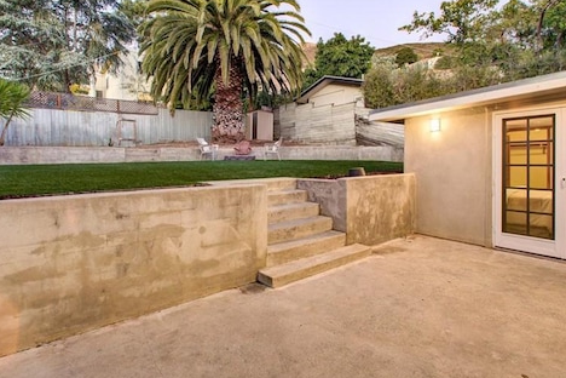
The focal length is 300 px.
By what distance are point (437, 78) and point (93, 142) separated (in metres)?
13.3

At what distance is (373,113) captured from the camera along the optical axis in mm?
5473

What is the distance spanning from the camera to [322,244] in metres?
3.97

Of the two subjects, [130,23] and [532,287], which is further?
[130,23]

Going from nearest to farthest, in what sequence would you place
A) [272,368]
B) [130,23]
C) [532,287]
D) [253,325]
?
[272,368] → [253,325] → [532,287] → [130,23]

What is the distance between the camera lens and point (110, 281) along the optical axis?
2454mm

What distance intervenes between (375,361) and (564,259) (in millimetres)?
3545

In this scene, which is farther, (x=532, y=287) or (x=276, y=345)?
(x=532, y=287)

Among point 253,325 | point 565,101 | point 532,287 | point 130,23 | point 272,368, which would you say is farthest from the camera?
point 130,23

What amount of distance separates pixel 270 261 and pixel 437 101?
3517mm

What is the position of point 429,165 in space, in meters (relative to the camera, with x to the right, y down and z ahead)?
(2.49, -0.42, 5.20)

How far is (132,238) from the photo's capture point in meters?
2.52

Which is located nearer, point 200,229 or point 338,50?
point 200,229

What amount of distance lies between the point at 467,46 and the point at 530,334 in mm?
13303

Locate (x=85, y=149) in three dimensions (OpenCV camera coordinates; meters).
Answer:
(-5.52, -1.12, 8.33)

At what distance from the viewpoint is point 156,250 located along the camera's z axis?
105 inches

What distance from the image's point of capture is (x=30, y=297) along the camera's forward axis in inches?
84.2

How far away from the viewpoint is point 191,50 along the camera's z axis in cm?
944

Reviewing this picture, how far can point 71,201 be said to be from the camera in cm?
226

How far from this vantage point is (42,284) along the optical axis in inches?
85.6

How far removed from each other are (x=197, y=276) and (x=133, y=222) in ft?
2.67

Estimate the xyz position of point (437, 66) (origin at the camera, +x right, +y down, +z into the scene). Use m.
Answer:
(6.50, -5.23, 12.61)

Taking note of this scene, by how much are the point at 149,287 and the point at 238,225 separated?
970 mm
